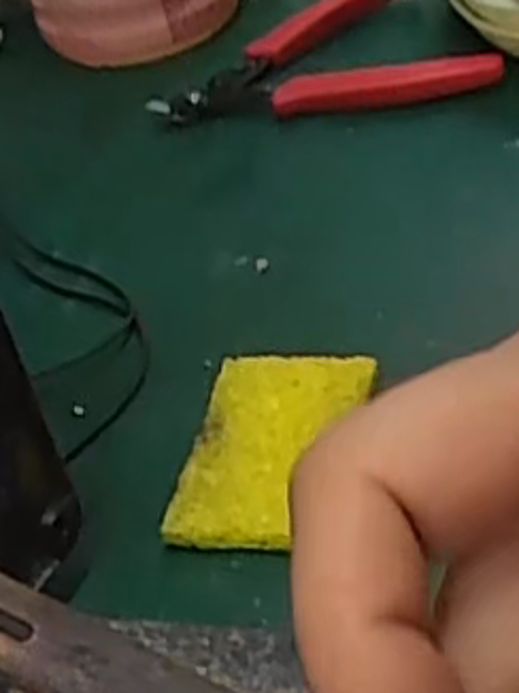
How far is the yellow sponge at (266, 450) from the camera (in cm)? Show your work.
Opposite edges: (163, 540), (376, 362)
Physical size ≈ 6.4 cm
Apparent size = √((376 − 163)² + (540 − 362)²) = 278 px
Focal length ≈ 1220 px
Depth = focal length × physical size ÷ apparent size = 1220 × 6.4 ÷ 278 = 28.1 cm
